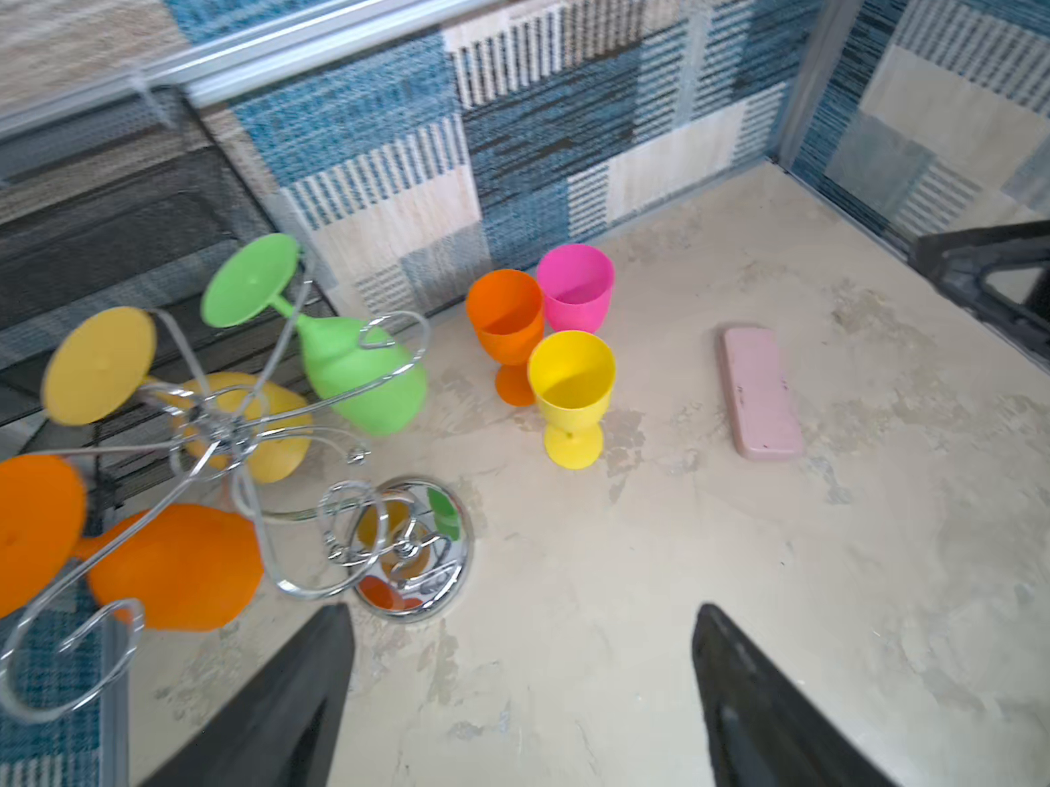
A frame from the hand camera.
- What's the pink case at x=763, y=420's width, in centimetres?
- ~7.5 centimetres
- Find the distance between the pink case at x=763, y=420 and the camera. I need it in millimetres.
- ~530 millimetres
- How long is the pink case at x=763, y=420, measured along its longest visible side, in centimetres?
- ~16.6 centimetres
